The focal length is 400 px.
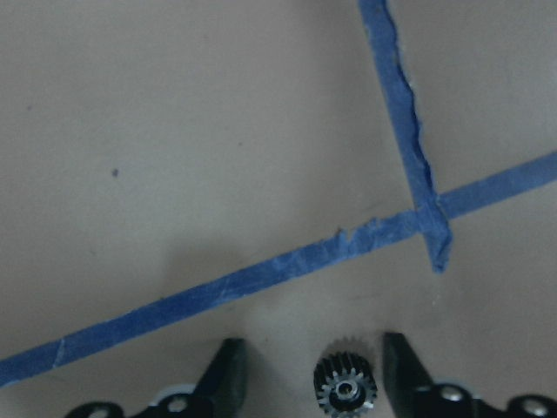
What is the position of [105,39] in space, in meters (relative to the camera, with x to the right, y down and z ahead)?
(-0.053, -0.050, 0.120)

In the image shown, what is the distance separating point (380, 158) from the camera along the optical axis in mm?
135

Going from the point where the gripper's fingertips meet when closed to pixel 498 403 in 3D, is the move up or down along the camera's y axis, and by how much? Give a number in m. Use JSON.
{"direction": "down", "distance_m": 0.020}

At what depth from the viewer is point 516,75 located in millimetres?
131

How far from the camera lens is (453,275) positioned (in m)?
0.147

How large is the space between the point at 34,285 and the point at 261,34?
11.2cm

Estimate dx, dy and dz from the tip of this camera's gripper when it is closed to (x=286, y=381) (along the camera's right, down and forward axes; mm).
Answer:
(-10, 7, -8)

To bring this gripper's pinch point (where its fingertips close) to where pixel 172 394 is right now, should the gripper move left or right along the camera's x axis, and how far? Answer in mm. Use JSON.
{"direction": "left", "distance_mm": 53}

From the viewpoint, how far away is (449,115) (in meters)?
0.133

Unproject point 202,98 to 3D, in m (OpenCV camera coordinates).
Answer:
(-0.025, -0.034, 0.126)

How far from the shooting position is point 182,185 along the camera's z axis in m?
0.132

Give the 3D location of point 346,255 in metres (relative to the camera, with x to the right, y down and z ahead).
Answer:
(0.023, 0.017, 0.142)

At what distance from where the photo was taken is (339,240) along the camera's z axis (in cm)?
14.0

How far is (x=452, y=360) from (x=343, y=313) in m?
0.048

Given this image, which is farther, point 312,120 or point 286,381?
point 286,381

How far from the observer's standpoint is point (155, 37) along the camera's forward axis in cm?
12.1

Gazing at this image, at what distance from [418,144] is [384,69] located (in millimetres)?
27

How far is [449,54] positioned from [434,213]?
5.2cm

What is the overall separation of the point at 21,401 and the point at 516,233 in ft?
0.625

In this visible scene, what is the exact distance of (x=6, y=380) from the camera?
14.5 cm

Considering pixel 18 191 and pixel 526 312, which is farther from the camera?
pixel 526 312

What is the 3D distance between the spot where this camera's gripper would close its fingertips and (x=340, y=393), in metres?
0.019

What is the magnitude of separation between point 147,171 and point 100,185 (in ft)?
0.052

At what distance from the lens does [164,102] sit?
0.126 meters
